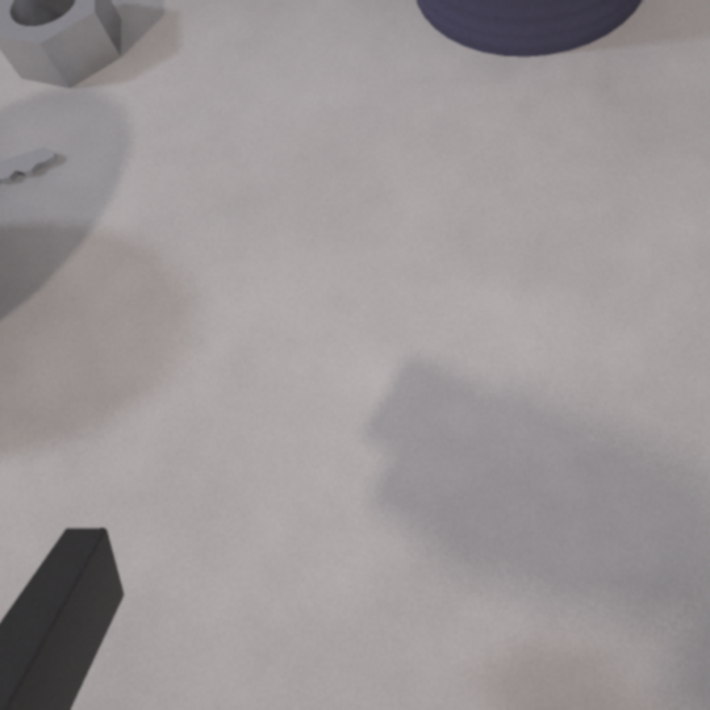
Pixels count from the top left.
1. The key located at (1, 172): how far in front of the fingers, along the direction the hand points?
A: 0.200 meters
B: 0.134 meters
B
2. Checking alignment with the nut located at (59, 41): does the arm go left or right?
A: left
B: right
A
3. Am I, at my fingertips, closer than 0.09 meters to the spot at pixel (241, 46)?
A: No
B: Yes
A
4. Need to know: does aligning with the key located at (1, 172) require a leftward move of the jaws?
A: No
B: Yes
B
